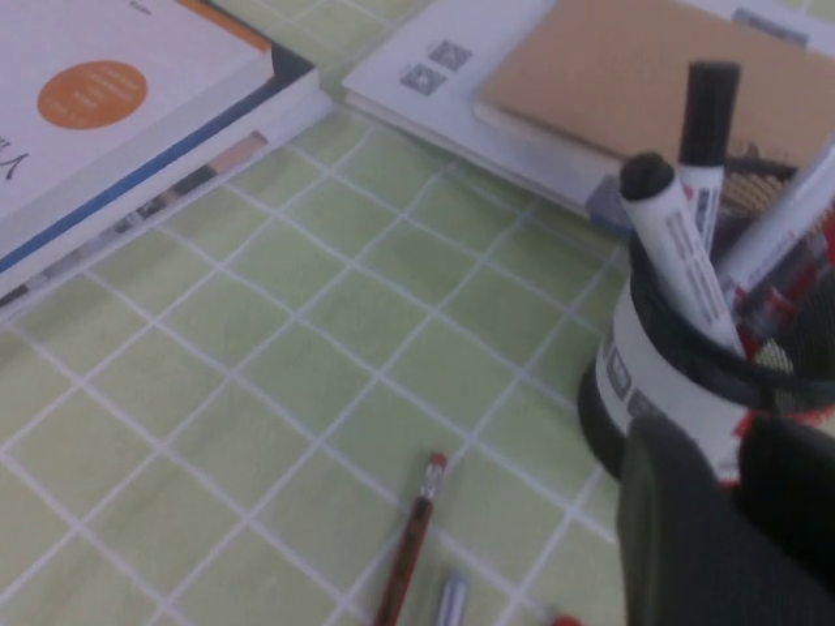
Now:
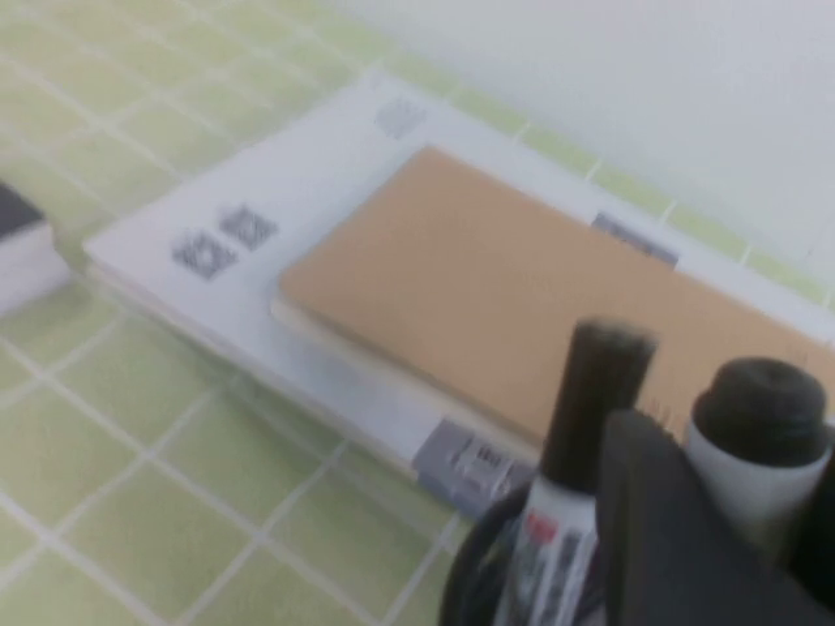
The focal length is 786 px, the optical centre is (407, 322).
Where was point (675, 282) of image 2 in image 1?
[801, 56]
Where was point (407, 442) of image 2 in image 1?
[580, 193]
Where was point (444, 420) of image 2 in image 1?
[606, 175]
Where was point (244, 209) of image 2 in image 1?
[445, 42]
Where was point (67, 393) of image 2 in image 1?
[346, 181]
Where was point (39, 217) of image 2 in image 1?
[311, 66]
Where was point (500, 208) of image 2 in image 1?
[650, 15]
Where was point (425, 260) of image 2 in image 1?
[588, 63]
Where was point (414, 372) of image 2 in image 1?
[583, 144]
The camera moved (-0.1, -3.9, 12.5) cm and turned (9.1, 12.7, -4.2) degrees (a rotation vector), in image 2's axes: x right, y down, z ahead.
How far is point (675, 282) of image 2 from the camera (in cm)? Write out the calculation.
Match in image 1: (801, 56)
Lens distortion: small
With the camera's turn undone = (801, 56) rotated by (-9.1, -12.7, 4.2) degrees = (604, 225)
Shift in x = 604 - 675 = -71 px
Pixels from centre = 604 - 407 = 197 px
Depth = (focal length × move right - pixels from centre × move ahead) / shift = (786 × (-0.1) - 197 × 12.5) / (-71) = (-78.6 - 2462.5) / (-71) = -2541.1 / (-71) = 35.8 cm
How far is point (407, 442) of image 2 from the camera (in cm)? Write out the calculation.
Match in image 1: (580, 193)
Lens distortion: small
With the camera's turn undone = (580, 193) rotated by (-9.1, -12.7, 4.2) degrees = (406, 327)
Shift in y = 327 - 442 = -115 px
Pixels from centre = 327 - 322 = 5 px
Depth = (focal length × move down - pixels from centre × move ahead) / shift = (786 × (-3.9) - 5 × 12.5) / (-115) = (-3065.4 - 62.5) / (-115) = -3127.9 / (-115) = 27.2 cm
